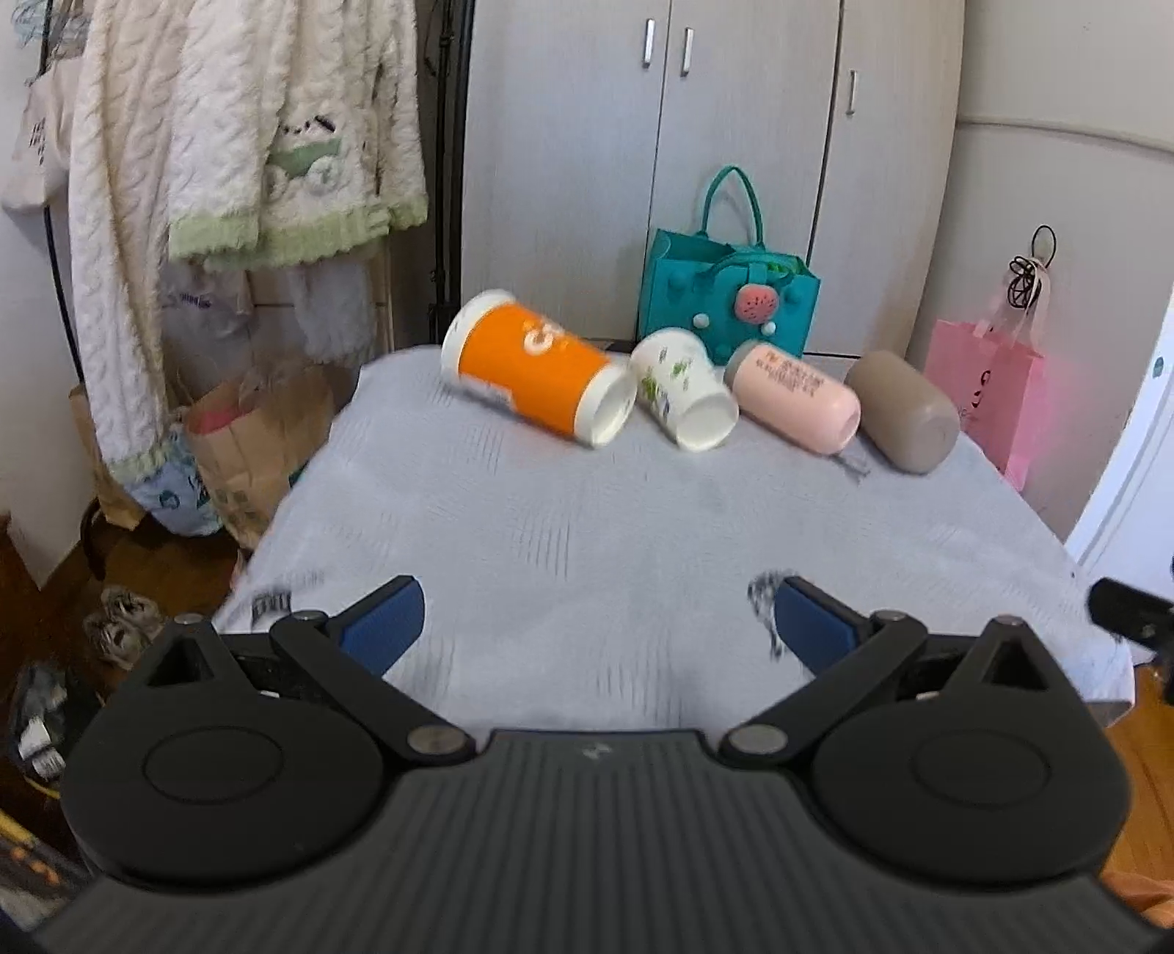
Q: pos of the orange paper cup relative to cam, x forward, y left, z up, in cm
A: (39.2, 6.1, 7.4)
